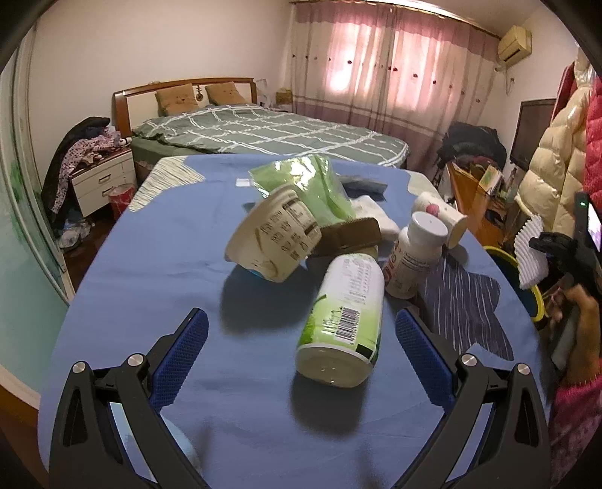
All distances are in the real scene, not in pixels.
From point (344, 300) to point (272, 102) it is 3.8 m.
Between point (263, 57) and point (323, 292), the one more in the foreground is point (323, 292).
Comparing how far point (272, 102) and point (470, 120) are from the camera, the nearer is point (470, 120).
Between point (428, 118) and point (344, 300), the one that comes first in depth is point (344, 300).
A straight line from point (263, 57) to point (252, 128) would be 2.0 m long.
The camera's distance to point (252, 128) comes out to 1.6 m.
